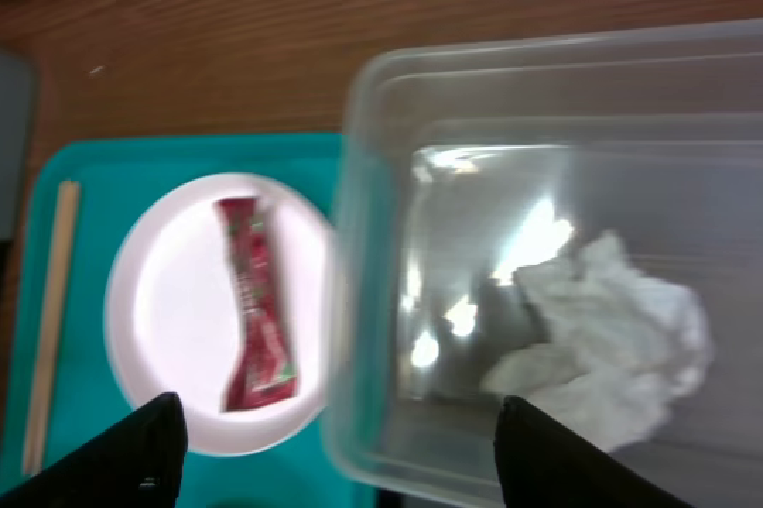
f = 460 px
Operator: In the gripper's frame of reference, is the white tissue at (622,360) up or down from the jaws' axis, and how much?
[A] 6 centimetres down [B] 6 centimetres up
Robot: [A] 6 centimetres down
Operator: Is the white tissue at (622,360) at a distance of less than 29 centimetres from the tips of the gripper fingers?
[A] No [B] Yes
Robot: [B] Yes
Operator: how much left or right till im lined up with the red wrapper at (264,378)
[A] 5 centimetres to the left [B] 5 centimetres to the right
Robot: [A] 5 centimetres to the left
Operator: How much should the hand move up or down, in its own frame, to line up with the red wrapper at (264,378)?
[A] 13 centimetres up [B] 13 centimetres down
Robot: [B] 13 centimetres down
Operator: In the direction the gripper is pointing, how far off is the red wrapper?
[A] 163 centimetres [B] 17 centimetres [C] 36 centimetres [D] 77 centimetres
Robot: [B] 17 centimetres
